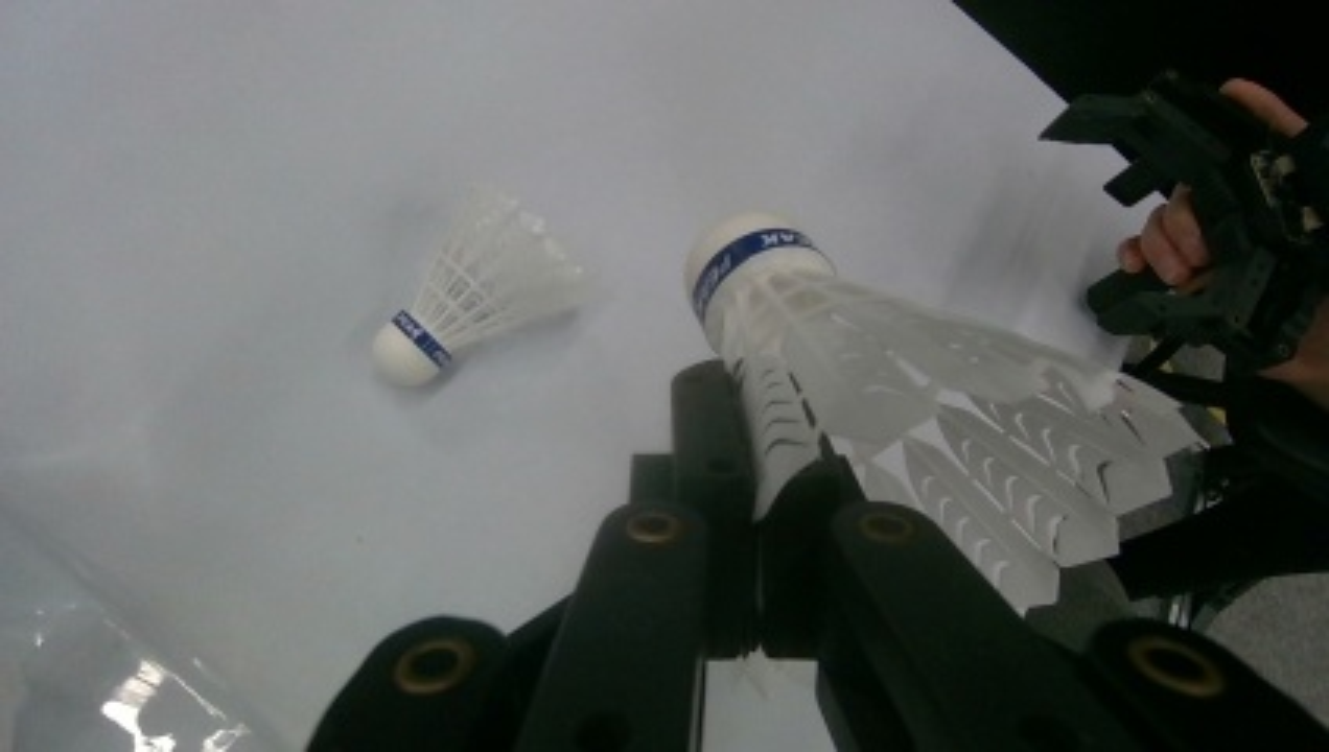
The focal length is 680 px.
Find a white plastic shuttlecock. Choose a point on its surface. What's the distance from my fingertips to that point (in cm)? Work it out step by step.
Where the fingertips would meet: at (723, 421), depth ≈ 11.4 cm
White plastic shuttlecock: at (506, 280), depth ≈ 24.5 cm
Ahead = object depth - fingertip depth = 24.5 - 11.4 = 13.1 cm
Right of the fingertips ≈ -6.7 cm
Down from the fingertips ≈ -4.2 cm
Distance = √(ahead² + right² + down²) = √(13.1² + (-6.7)² + (-4.2)²) = 15.3 cm
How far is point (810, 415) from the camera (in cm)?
10.4
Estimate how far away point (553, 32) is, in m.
0.341
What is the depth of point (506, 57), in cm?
32.7
